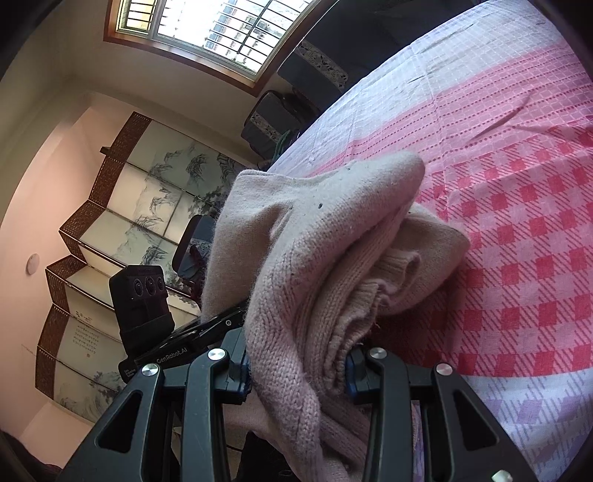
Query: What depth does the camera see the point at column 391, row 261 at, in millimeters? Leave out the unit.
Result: 94
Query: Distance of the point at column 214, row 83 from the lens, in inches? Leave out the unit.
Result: 56.1
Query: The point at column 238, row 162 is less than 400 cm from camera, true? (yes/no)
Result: yes
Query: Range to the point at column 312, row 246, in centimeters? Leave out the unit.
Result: 8.2
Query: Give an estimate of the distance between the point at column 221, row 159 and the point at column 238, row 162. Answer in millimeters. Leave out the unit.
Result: 181
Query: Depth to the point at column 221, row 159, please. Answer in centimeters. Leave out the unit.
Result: 204.6
